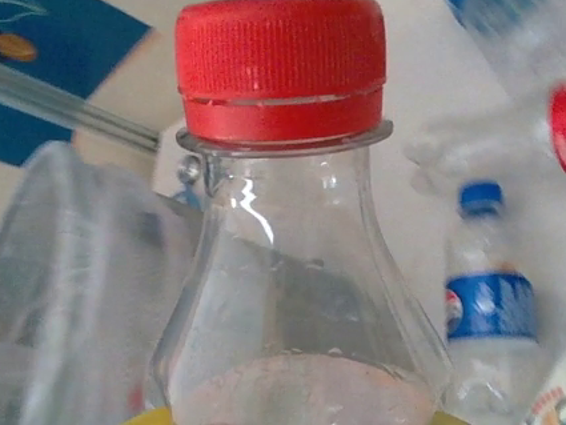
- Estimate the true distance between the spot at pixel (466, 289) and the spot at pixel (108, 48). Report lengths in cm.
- 66.4 centimetres.
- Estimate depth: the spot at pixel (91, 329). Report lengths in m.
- 0.227 metres.
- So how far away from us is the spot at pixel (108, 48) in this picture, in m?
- 0.794 metres.
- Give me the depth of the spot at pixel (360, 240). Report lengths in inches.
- 2.9 inches.
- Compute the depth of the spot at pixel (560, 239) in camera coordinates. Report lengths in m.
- 0.350 metres.
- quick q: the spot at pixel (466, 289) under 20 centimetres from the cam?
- No.
